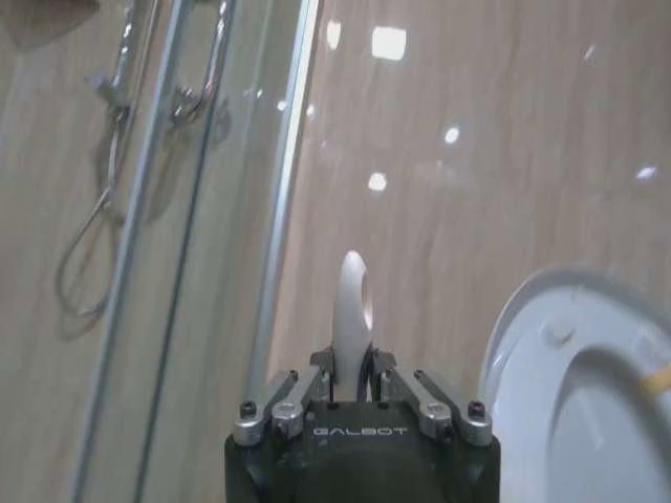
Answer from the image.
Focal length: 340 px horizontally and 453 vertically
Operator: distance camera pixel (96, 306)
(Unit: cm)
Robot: Around 89 centimeters.
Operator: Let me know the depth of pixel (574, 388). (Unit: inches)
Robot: Depth: 21 inches.
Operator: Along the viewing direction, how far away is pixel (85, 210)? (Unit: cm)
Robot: Looks like 94 centimeters.
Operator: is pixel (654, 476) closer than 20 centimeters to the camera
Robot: No.
